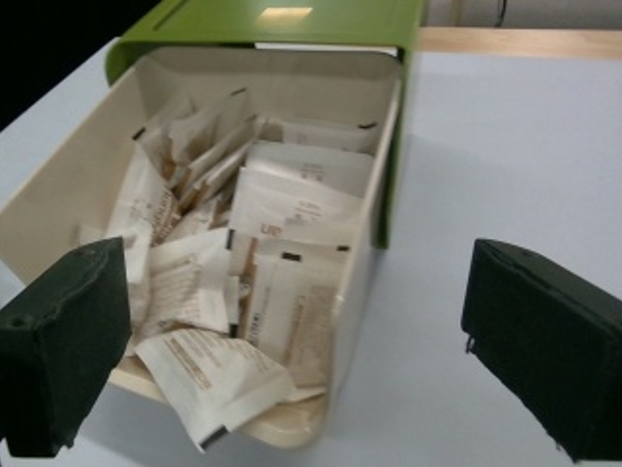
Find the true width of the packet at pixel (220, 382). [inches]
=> approximately 1.4 in
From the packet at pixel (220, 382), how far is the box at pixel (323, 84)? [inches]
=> approximately 5.6 in
